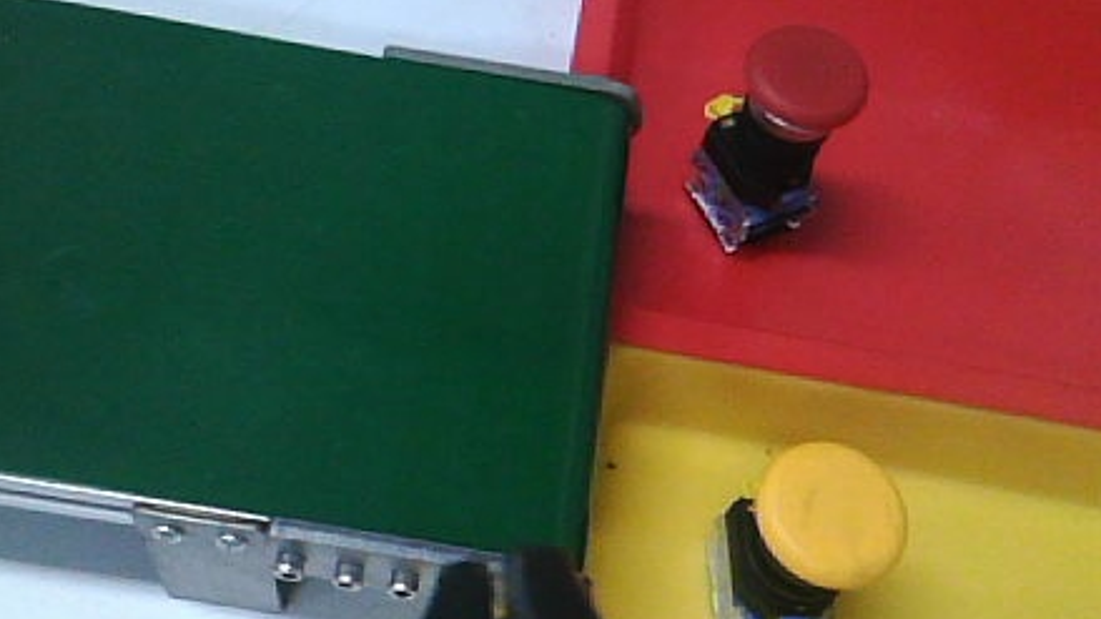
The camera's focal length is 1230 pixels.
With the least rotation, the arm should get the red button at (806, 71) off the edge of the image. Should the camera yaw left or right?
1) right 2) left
2
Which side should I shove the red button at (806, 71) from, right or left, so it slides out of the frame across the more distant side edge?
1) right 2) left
1
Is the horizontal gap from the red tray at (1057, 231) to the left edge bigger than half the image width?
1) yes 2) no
1
